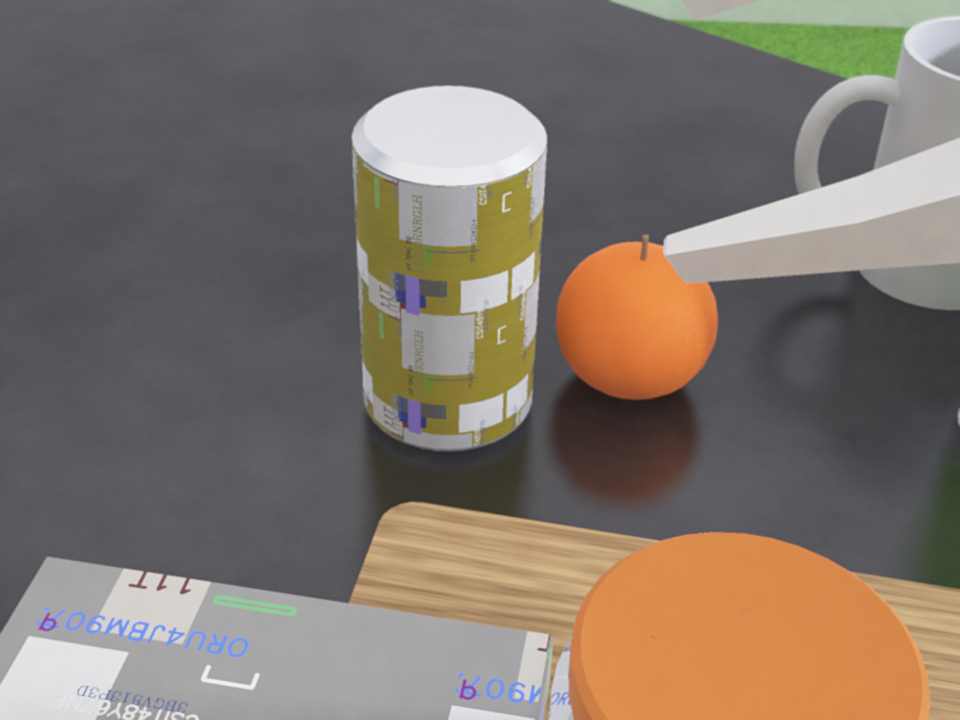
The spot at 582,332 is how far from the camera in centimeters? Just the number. 49
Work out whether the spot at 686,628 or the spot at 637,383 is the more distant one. spot at 637,383
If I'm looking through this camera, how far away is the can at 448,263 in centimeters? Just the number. 44
